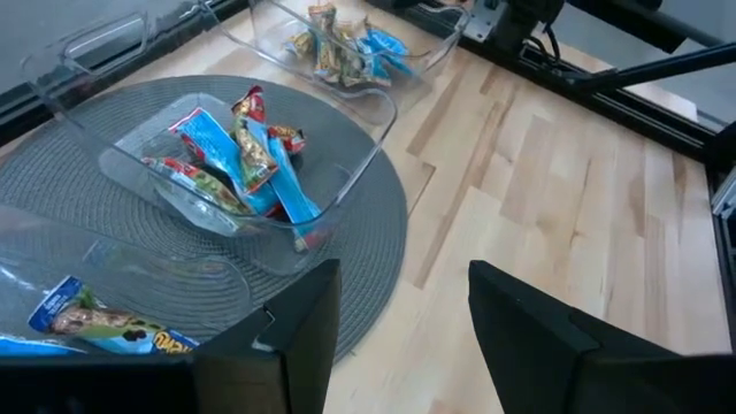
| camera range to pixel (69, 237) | 30.6 cm |
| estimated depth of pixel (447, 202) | 41.9 cm |
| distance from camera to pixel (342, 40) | 52.9 cm |
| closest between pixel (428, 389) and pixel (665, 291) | pixel (428, 389) |
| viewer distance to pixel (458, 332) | 33.5 cm |
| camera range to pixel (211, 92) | 43.4 cm |
